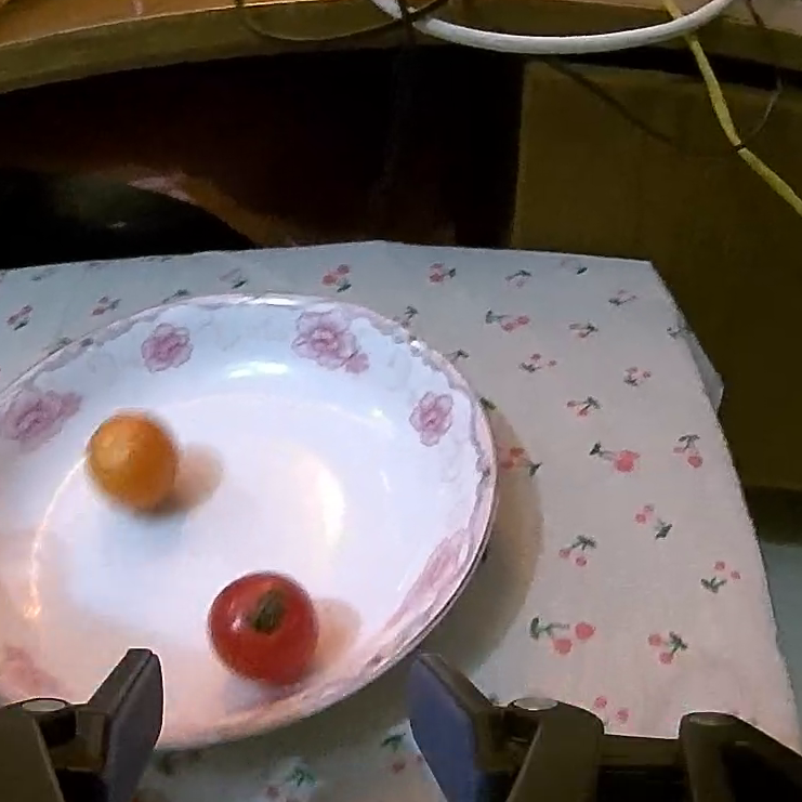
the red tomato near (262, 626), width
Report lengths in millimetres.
29

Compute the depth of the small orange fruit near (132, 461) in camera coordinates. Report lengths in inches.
10.2

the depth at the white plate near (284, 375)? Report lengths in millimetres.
301

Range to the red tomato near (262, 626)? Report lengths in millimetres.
197

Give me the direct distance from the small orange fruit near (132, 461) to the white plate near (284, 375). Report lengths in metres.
0.072

